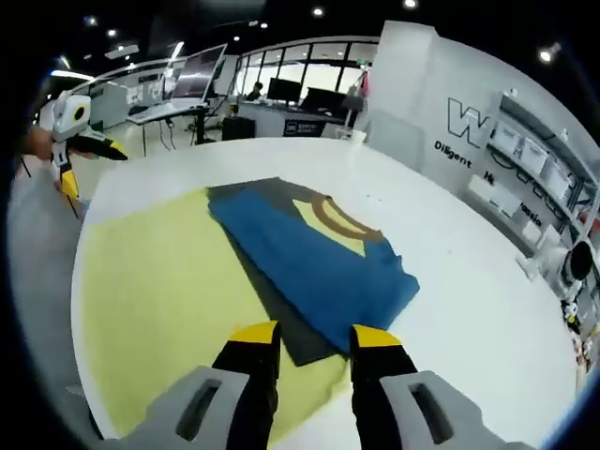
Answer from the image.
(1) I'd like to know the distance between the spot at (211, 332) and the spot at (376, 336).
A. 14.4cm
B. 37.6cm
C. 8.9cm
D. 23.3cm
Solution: A.
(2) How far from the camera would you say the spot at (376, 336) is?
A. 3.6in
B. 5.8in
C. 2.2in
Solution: A.
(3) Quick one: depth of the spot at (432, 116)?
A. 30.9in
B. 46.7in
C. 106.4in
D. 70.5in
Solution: D.
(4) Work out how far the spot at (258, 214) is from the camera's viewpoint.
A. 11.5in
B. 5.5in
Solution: A.
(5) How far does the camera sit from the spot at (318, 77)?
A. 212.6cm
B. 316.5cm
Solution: B.
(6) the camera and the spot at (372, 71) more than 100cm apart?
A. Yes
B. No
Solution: A.
